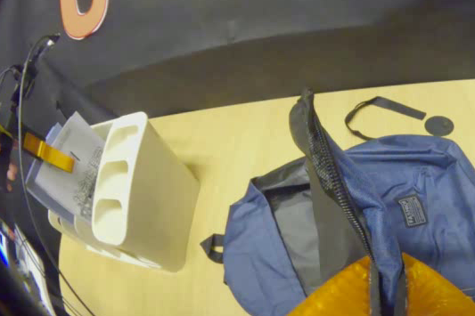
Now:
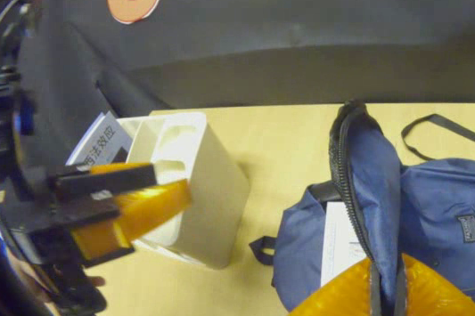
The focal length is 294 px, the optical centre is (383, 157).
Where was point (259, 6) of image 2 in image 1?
[197, 7]
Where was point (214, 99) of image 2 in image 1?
[162, 106]
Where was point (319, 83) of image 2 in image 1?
[259, 78]
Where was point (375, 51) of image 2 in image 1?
[309, 38]
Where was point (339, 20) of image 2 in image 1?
[272, 12]
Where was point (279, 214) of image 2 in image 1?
[226, 210]
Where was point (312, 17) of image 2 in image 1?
[245, 12]
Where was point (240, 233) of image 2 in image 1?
[191, 234]
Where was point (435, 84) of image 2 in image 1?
[374, 66]
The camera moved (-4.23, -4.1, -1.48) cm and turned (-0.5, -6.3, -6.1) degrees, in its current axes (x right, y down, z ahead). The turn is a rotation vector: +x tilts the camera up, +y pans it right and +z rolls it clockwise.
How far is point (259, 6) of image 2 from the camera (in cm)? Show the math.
Match in image 1: (197, 7)
Lens distortion: too large to triangulate
Depth by eye: about 48.1 cm
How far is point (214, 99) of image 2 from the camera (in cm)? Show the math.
Match in image 1: (162, 106)
Lens distortion: too large to triangulate
Depth by eye: about 70.6 cm
